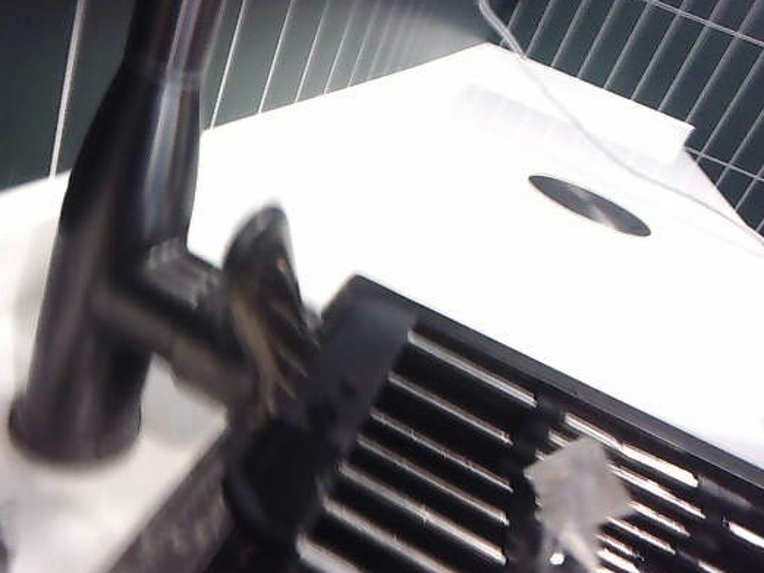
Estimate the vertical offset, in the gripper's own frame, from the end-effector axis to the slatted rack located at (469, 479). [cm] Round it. The gripper's vertical error to the slatted rack located at (469, 479), expressed in its own frame, is 23 cm down.
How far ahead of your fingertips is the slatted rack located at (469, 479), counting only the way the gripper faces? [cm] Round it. In the gripper's forward direction, the gap from the tips to the slatted rack located at (469, 479) measures 24 cm.
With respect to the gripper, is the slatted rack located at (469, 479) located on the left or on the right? To line up with the slatted rack located at (469, 479), the gripper must shift right.
